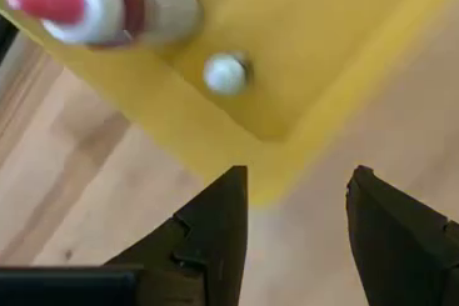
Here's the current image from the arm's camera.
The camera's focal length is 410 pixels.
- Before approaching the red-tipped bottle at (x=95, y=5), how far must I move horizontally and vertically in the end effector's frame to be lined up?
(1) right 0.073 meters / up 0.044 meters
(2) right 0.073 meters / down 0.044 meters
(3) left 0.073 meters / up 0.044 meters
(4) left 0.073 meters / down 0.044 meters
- 3
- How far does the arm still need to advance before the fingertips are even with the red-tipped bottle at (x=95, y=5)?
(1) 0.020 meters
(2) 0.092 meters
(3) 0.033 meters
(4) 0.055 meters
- 4
